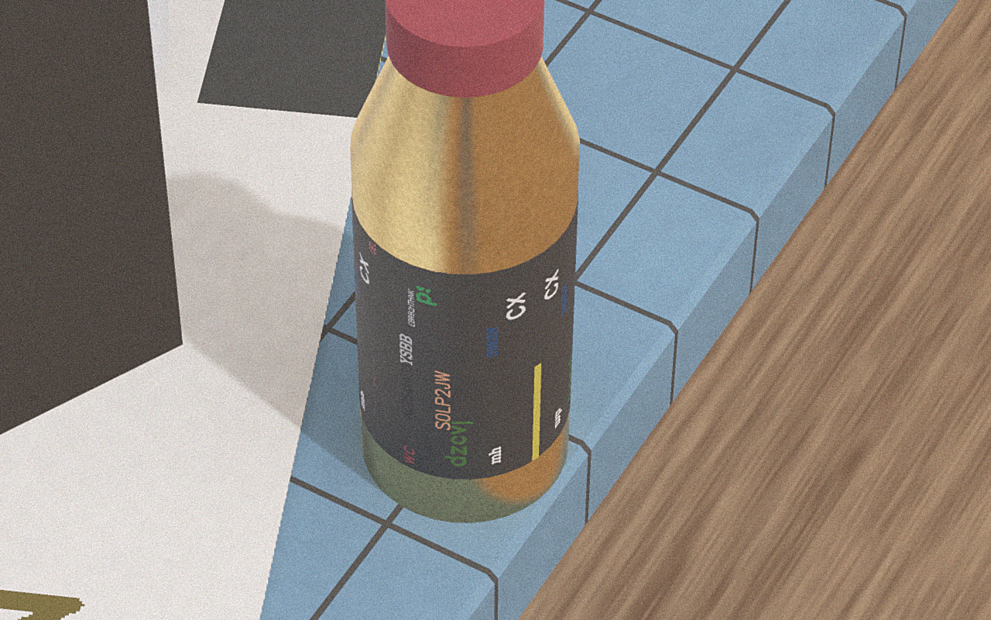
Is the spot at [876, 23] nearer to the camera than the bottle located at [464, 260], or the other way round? The bottle located at [464, 260]
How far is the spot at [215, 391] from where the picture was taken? 689 mm
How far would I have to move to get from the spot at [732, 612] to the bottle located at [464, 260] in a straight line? 989 mm
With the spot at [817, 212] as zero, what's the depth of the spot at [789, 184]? -1018 mm
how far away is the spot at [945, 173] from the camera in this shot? 1780 mm
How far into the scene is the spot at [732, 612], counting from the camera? 1572 mm
